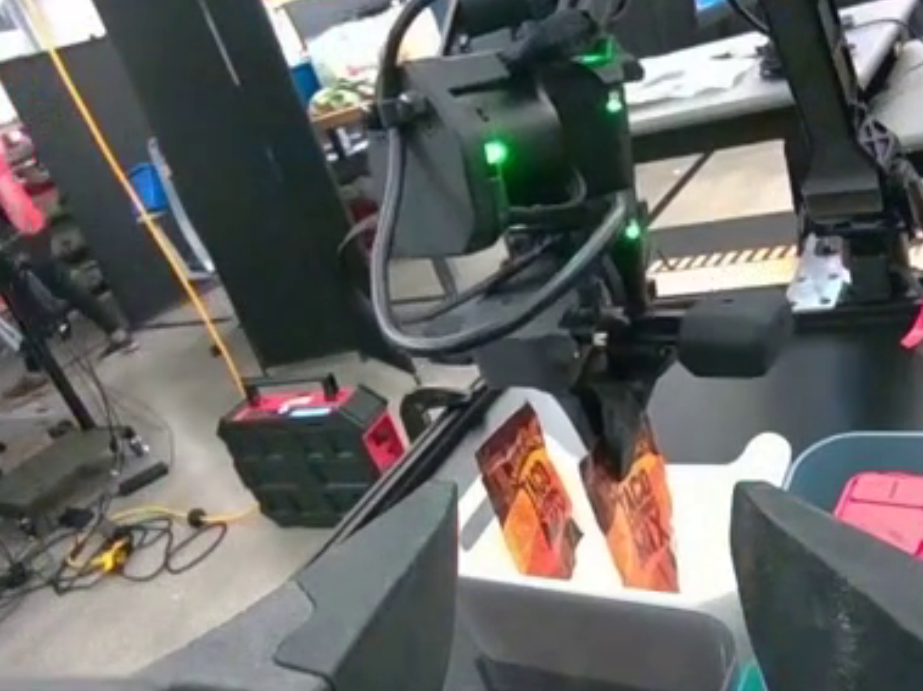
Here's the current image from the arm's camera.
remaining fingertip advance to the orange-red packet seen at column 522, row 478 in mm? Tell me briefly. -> 339 millimetres forward.
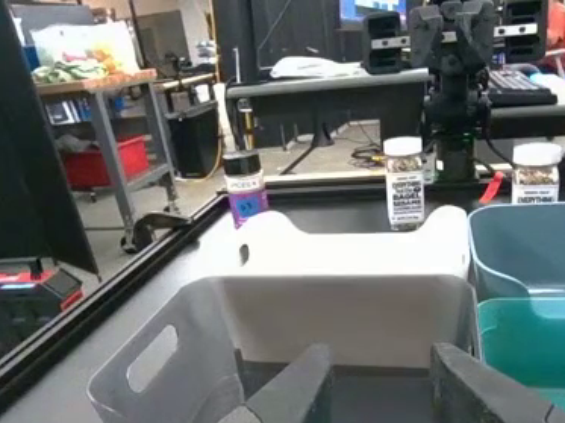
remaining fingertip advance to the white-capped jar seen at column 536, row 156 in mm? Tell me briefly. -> 396 millimetres forward.
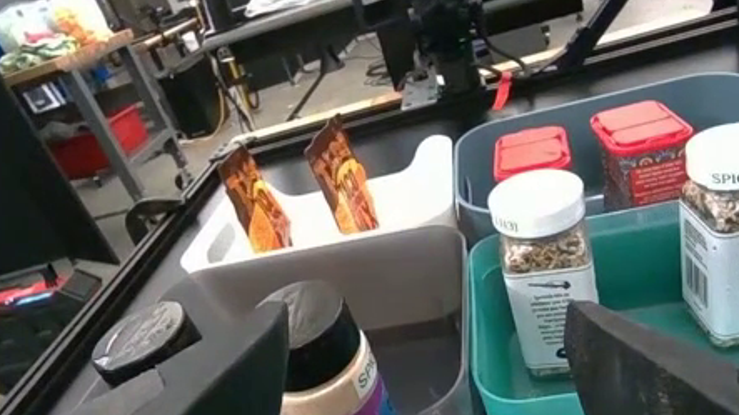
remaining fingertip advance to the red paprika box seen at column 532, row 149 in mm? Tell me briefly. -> 258 millimetres forward.
